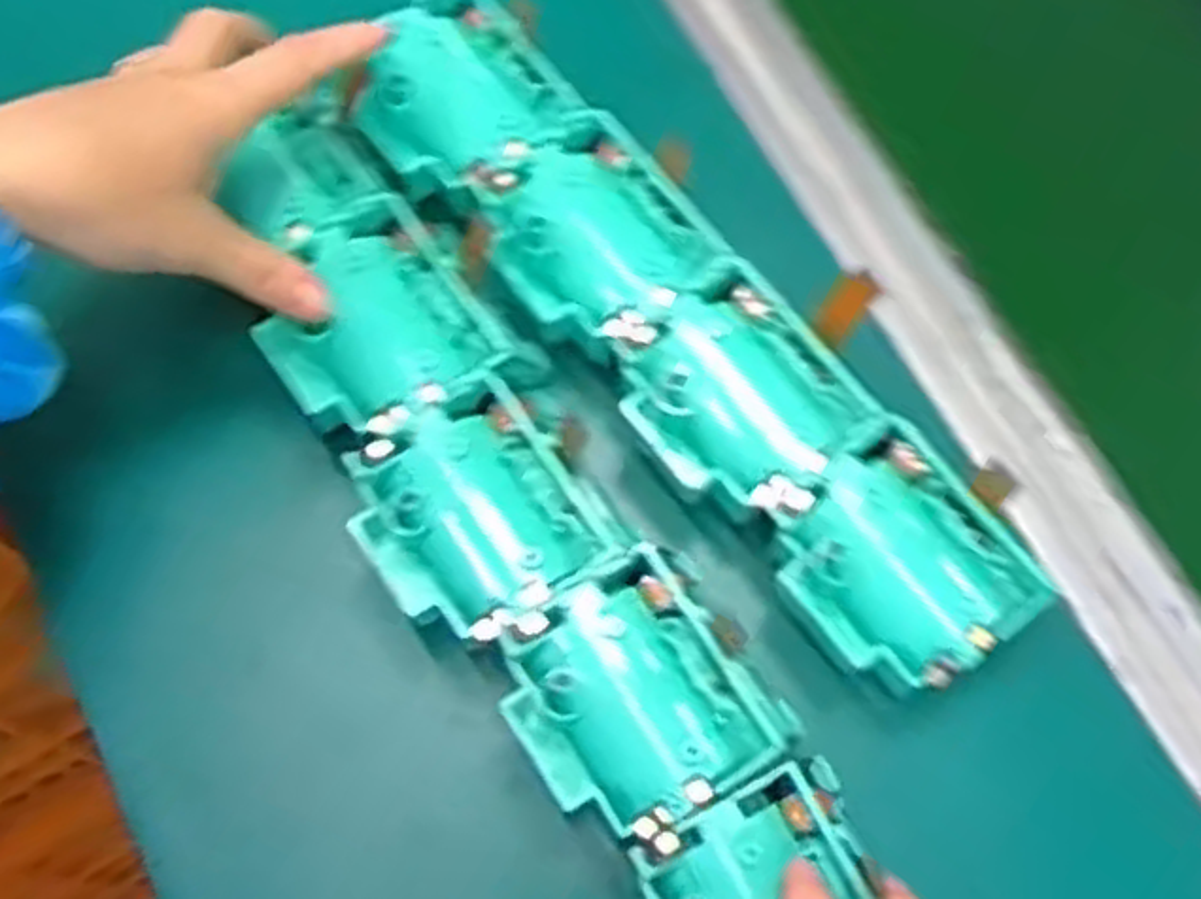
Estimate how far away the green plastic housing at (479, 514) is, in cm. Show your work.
Endpoints: (385, 409), (531, 609)
Physical span ~ 7.9 cm
Span in the image = sqrt((531 - 385)**2 + (609 - 409)**2) = 248 px
Focal length ~ 1280 px
Depth = focal length * physical span / span in the image = 1280 * 7.9 / 248 = 40.8 cm
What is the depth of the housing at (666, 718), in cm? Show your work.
Endpoints: (559, 591), (710, 805)
Physical span ~ 8.0 cm
Span in the image = sqrt((710 - 559)**2 + (805 - 591)**2) = 262 px
Depth = focal length * physical span / span in the image = 1280 * 8.0 / 262 = 39.1 cm
